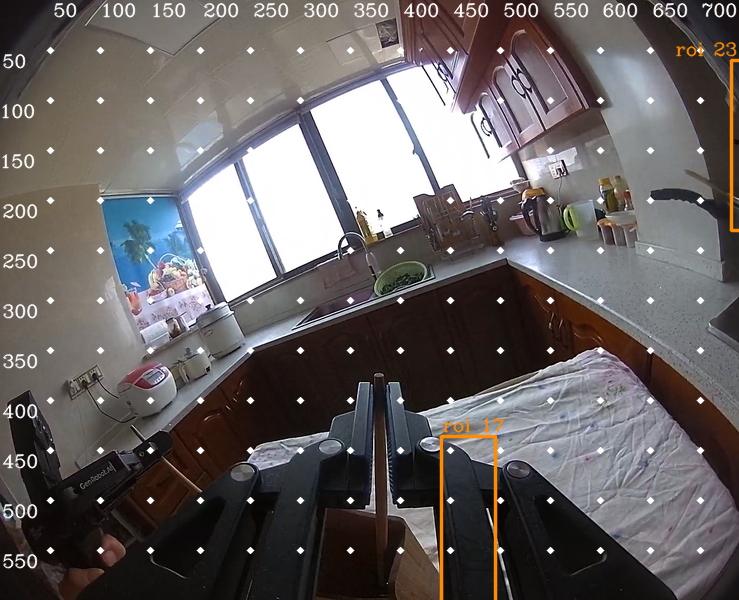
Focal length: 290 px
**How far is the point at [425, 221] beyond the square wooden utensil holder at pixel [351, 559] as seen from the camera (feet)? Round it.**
The front-to-back separation from the square wooden utensil holder at pixel [351, 559] back to the point at [425, 221] is 4 feet.

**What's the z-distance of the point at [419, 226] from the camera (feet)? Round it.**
The camera sees the point at [419, 226] at a depth of 6 feet.

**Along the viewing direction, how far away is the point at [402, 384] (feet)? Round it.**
The distance from the camera to the point at [402, 384] is 5 feet.

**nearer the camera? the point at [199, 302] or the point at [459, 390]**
When the point at [199, 302] and the point at [459, 390] are compared by distance to the camera, the closer is the point at [459, 390].

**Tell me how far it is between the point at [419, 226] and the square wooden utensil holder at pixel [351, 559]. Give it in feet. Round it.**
distance from the point at [419, 226] to the square wooden utensil holder at pixel [351, 559] is roughly 6 feet

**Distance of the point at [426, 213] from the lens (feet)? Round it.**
The point at [426, 213] appears at a camera distance of 5 feet.

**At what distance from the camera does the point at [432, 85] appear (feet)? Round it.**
The point at [432, 85] sits 4 feet from the camera.

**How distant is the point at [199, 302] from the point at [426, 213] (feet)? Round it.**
distance from the point at [426, 213] to the point at [199, 302] is roughly 6 feet

